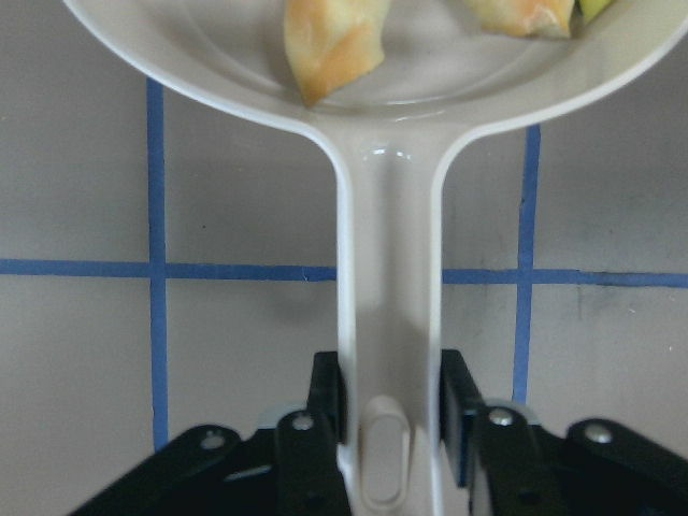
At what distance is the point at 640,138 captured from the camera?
12.87 inches

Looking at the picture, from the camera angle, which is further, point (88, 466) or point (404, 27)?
point (88, 466)

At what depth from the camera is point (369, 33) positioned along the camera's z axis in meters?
0.186

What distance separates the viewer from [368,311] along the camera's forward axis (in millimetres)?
150

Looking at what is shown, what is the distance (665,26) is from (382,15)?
95mm

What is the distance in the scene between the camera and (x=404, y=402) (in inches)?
5.90

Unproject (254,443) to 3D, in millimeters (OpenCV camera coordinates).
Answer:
(-21, 40, 106)

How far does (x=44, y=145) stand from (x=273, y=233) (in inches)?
5.86

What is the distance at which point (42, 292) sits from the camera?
1.034 feet

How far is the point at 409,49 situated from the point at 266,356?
0.211 m

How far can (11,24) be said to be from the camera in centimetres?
29.8

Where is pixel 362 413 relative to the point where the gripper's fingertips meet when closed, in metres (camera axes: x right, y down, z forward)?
(-0.008, 0.008, -0.011)

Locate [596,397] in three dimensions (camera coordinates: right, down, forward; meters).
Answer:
(0.166, 0.096, 0.343)

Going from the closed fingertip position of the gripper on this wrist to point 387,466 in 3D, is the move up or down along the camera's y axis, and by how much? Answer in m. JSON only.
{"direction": "down", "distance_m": 0.023}

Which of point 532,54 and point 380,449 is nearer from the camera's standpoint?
point 380,449

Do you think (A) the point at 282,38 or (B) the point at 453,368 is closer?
(B) the point at 453,368

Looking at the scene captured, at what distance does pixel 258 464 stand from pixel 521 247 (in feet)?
0.886

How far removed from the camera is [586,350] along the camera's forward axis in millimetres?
339

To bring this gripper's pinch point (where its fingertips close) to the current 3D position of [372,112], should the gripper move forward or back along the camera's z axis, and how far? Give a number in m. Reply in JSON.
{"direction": "forward", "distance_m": 0.027}

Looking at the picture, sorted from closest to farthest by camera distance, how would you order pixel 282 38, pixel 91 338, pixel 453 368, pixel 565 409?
1. pixel 453 368
2. pixel 282 38
3. pixel 91 338
4. pixel 565 409

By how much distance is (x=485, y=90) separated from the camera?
194mm

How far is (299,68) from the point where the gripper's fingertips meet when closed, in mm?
115

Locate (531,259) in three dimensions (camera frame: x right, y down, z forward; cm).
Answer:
(11.8, 0.2, 33.1)

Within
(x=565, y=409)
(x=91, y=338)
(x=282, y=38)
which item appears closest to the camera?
(x=282, y=38)

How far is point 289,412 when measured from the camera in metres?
0.116

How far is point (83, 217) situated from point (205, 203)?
0.250 feet

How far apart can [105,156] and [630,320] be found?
0.357m
